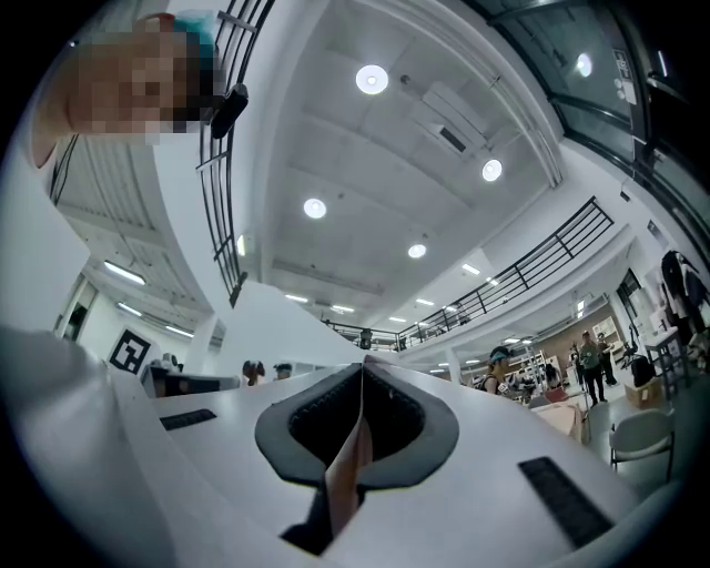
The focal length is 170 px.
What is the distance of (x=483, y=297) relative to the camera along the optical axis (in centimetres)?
414.1

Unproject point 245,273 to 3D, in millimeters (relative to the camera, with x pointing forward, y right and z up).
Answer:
(3695, -3000, 209)

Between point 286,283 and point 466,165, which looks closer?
point 466,165

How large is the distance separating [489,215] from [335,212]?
458.9 cm

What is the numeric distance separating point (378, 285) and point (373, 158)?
5192 millimetres

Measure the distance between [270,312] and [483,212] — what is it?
6.328 meters

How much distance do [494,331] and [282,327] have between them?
4.961 m

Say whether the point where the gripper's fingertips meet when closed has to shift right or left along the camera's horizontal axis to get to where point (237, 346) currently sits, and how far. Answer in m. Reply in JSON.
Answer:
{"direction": "left", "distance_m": 2.473}

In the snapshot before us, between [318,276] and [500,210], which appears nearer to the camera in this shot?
[500,210]

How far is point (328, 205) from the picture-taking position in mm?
4641

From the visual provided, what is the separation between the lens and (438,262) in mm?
5560

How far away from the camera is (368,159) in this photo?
365.1cm

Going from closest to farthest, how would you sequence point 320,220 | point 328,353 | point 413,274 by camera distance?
point 328,353
point 320,220
point 413,274

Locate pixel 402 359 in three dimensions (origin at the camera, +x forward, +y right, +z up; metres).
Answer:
(5.904, 1.412, -2.961)

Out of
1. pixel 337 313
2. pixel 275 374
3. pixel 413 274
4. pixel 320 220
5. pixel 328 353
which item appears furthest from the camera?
pixel 337 313

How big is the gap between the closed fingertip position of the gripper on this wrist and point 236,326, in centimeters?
391.1

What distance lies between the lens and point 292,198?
4.369 metres

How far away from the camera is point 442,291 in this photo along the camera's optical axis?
23.972 ft

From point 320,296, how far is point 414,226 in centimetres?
546.3

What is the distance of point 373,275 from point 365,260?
3.170ft

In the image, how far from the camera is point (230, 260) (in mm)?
2772

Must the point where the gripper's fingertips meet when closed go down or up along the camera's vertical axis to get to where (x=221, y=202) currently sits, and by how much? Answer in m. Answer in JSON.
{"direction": "up", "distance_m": 1.258}

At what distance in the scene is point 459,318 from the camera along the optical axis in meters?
4.401

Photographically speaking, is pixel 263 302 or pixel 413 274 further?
pixel 413 274

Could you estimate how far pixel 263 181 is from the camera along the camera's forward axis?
3.414 m

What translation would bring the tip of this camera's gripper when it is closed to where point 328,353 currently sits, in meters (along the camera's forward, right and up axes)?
(3.529, -0.818, -1.601)

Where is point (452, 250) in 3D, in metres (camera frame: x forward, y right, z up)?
(5.122, 2.886, 1.046)
